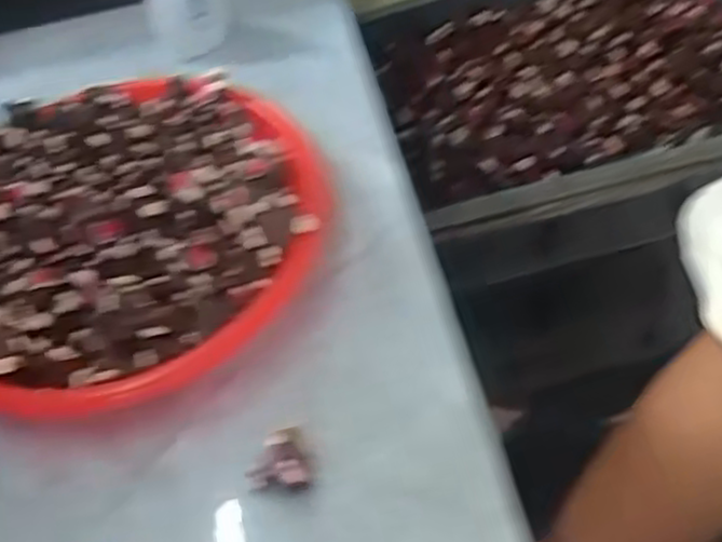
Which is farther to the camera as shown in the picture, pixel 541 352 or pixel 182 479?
pixel 541 352

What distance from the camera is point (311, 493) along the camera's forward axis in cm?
29.3

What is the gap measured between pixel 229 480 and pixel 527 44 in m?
0.922

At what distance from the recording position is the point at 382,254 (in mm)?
367

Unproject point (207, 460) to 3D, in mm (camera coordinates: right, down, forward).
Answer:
(-58, 70, 301)

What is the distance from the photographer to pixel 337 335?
33.6 cm

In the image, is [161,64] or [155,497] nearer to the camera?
[155,497]

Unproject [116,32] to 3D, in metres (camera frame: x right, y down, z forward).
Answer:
(-0.168, -0.163, 0.521)

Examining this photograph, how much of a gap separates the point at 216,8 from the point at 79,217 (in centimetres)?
18.6

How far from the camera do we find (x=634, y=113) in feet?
3.292

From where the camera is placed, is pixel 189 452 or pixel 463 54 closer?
pixel 189 452

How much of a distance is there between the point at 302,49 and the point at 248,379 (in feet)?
0.765

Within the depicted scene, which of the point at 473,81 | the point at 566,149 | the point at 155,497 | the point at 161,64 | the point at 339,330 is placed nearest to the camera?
the point at 155,497

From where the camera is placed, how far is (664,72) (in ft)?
3.382

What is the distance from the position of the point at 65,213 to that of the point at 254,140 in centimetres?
9.4

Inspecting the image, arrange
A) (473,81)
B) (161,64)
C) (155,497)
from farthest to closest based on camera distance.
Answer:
(473,81) > (161,64) > (155,497)

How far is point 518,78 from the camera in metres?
1.060

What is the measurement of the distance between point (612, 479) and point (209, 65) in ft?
1.058

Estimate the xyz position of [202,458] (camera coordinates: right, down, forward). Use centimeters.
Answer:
(-6.0, 6.9, 30.1)

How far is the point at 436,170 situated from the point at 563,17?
35.3 cm

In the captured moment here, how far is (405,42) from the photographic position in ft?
3.525

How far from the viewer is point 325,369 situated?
32.5 centimetres

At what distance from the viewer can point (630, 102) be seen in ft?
3.345
